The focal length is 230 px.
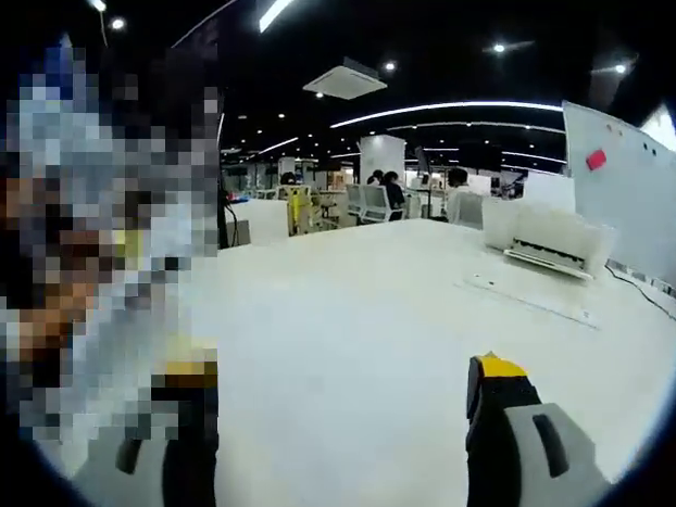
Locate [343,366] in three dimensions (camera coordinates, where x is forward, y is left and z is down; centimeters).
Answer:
(18.0, -0.5, 9.7)

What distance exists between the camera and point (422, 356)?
7.32 inches

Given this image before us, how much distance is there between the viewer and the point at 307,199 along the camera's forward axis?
2.65 m

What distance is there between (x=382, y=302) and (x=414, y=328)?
6.6 centimetres

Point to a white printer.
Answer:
(554,249)

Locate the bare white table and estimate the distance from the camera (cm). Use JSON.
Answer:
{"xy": [352, 319], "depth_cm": 25.1}

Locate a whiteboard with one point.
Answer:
(624, 173)

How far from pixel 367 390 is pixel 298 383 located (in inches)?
2.16

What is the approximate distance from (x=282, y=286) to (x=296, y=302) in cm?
5.6

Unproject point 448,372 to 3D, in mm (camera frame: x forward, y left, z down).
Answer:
(161, -95, 103)

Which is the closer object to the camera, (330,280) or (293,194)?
(330,280)

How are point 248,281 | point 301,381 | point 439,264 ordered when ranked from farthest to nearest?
point 439,264, point 248,281, point 301,381

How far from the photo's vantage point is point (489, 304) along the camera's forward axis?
0.870ft

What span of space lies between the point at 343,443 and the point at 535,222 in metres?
0.63

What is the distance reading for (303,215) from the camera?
2650 mm

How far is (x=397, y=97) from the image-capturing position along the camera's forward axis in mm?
3478

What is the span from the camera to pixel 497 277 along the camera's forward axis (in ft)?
1.16

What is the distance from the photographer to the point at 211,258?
0.45m

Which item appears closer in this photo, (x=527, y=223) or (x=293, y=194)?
(x=527, y=223)

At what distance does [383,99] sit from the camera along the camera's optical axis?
363.3 centimetres
